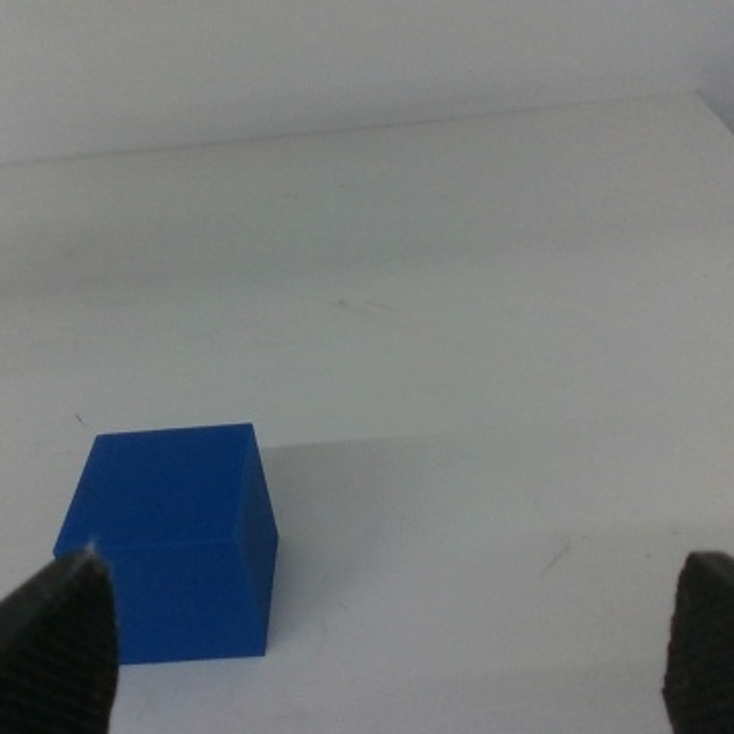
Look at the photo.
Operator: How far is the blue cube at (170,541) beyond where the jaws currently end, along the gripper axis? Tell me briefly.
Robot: Approximately 11.6 centimeters.
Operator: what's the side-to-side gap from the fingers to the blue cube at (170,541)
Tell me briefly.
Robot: For the blue cube at (170,541): 5.3 centimeters to the left.
